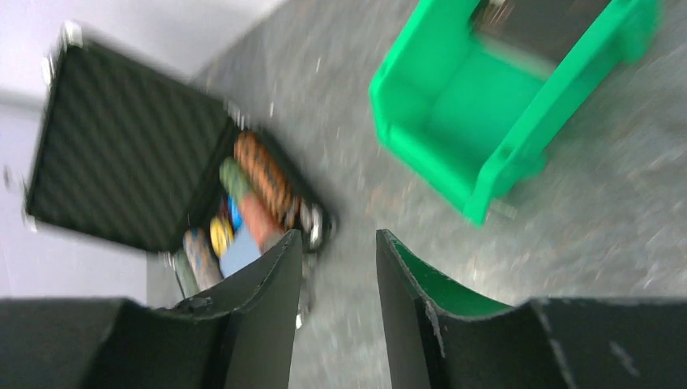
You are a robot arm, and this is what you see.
What distance is the surface at (19, 26) from the camera at?
51.2 cm.

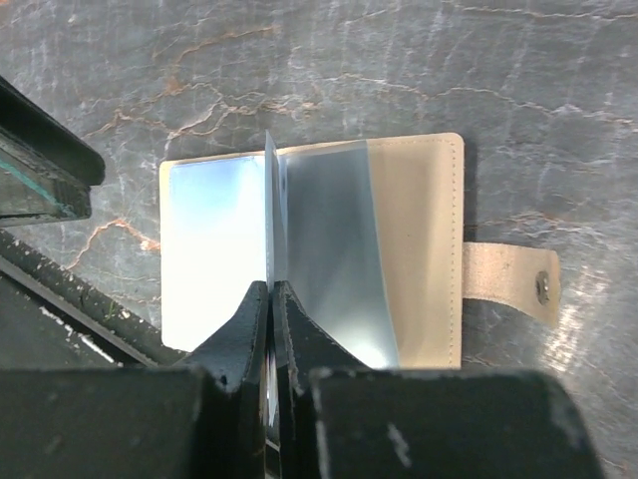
What distance is the surface at (193, 324) from the camera at?
22.1 cm.

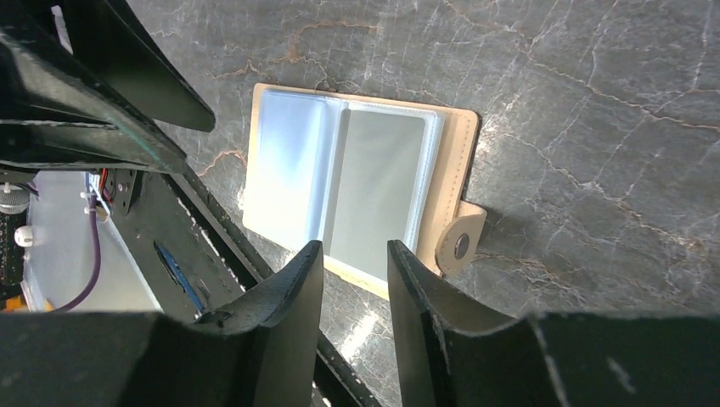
What distance is the surface at (151, 237) from the camera at?
37.0 cm.

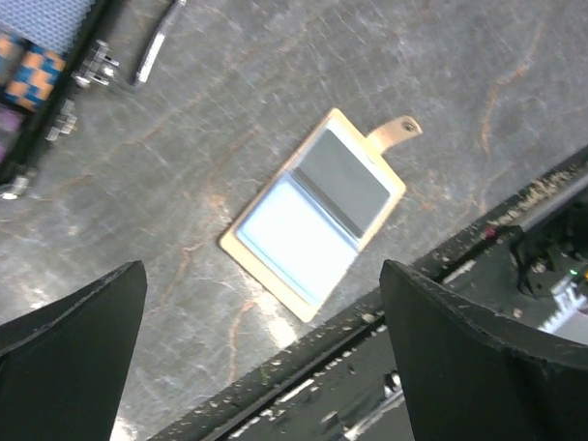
What distance is the surface at (123, 158) from the camera at?
29.6 cm.

